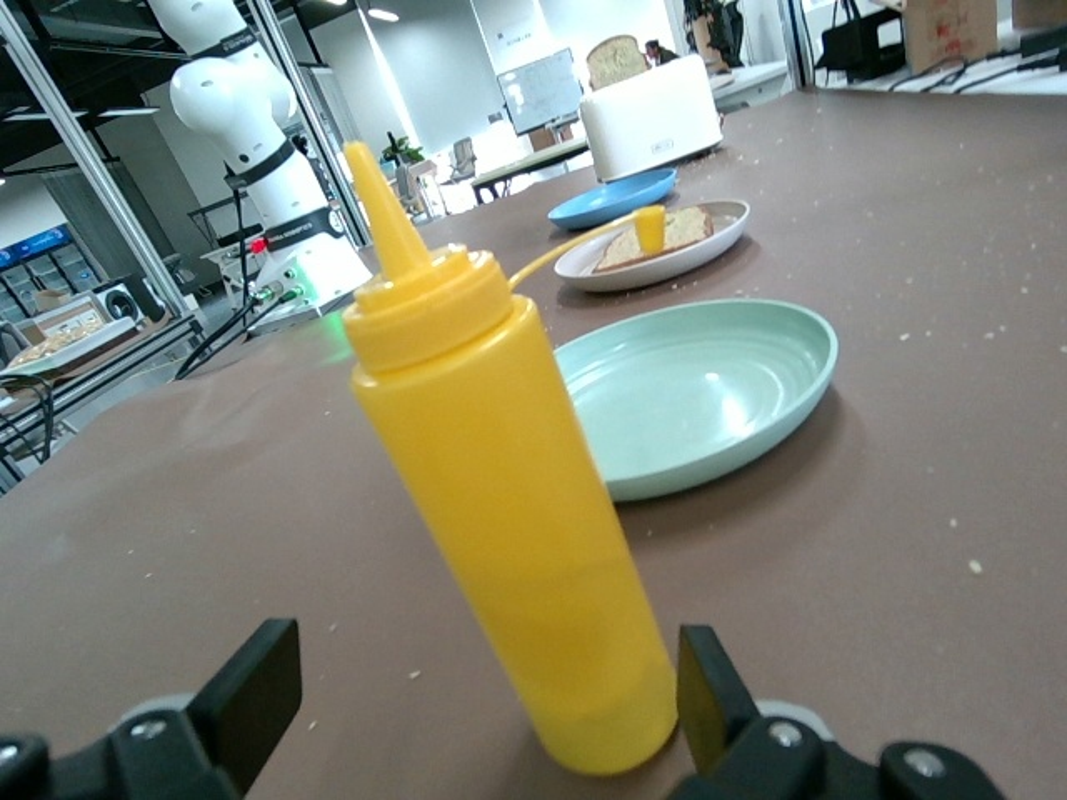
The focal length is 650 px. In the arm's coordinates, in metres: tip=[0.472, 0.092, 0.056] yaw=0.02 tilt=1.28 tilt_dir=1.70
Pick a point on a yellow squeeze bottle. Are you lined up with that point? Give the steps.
Yellow squeeze bottle: pixel (494, 500)
Spot straight below the gripper: (495, 637)
Gap right in the picture ≈ 0.016 m
Gap up in the picture ≈ -0.002 m
Picture right, in the arm's axes = (cos(yaw), sin(yaw)) = (cos(0.02), sin(0.02)) = (1.000, 0.020)
Picture up, in the arm's axes = (-sin(yaw), cos(yaw)) = (-0.020, 1.000)
Move = gap right · picture right + gap up · picture up = 0.016 · (1.000, 0.020) + (-0.002) · (-0.020, 1.000) = (0.016, -0.002) m
Goal = tip + move = (0.472, 0.092) + (0.016, -0.002) = (0.488, 0.090) m
Length of the move = √(0.016² + (-0.002)²) = 0.016 m
Lined up (within 0.02 m)? 0.016 < 0.02, so yes
